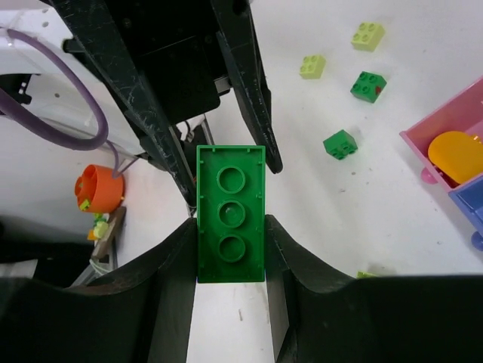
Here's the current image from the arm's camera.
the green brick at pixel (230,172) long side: 6.3 cm
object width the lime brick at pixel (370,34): 3.5 cm
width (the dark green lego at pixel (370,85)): 3.5 cm
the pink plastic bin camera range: 28.8 cm
